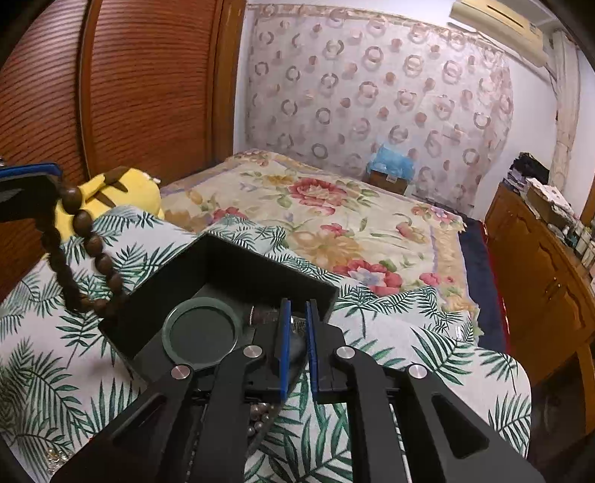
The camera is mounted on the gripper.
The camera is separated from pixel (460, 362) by 16.0 cm.
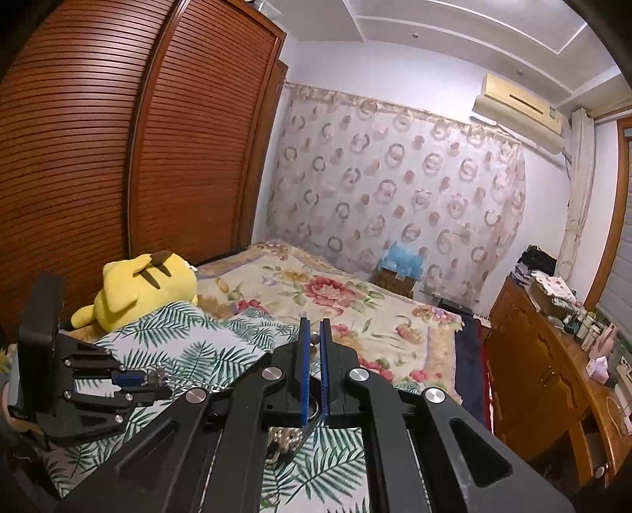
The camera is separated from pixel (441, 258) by 188.8 cm.
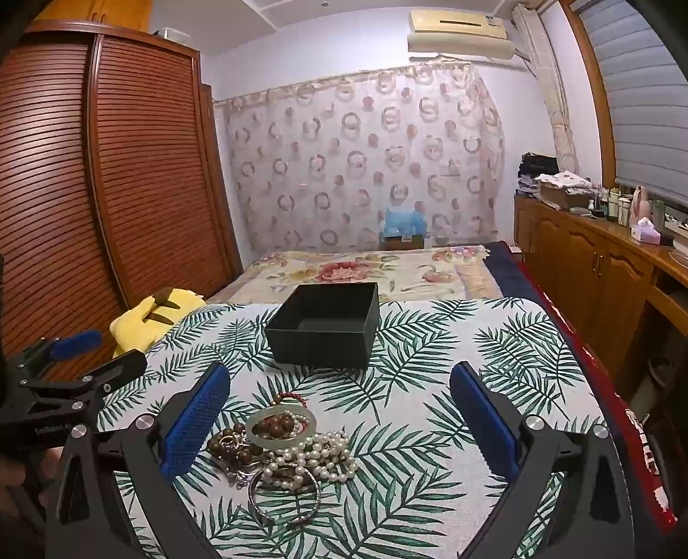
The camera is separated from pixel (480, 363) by 28.7 cm.
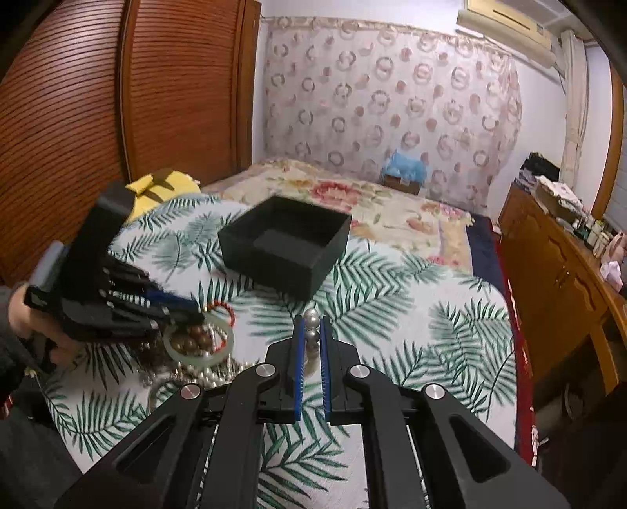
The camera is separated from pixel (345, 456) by 14.6 cm.
